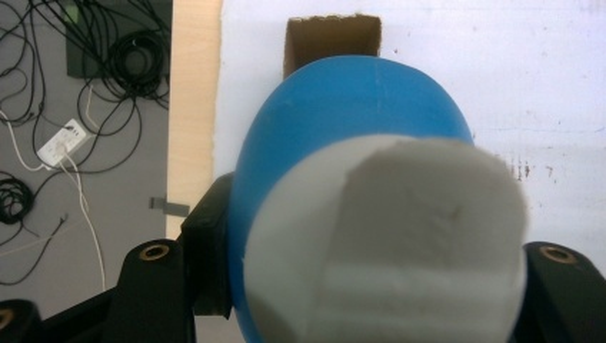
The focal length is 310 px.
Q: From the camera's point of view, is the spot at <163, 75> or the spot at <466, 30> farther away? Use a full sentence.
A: In terms of distance to the camera, between the spot at <466, 30> and the spot at <163, 75> the larger belongs to the spot at <163, 75>.
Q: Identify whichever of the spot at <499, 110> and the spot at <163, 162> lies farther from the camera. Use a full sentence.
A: Of the two, the spot at <499, 110> and the spot at <163, 162>, the farther is the spot at <163, 162>.
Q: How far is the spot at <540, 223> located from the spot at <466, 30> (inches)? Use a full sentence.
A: The real-world distance between the spot at <540, 223> and the spot at <466, 30> is approximately 12.5 inches.
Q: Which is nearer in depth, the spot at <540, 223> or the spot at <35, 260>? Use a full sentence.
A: Out of the spot at <540, 223> and the spot at <35, 260>, closest to the camera is the spot at <540, 223>.
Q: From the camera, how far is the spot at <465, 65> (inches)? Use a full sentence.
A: Looking through the camera, the spot at <465, 65> is about 18.2 inches away.
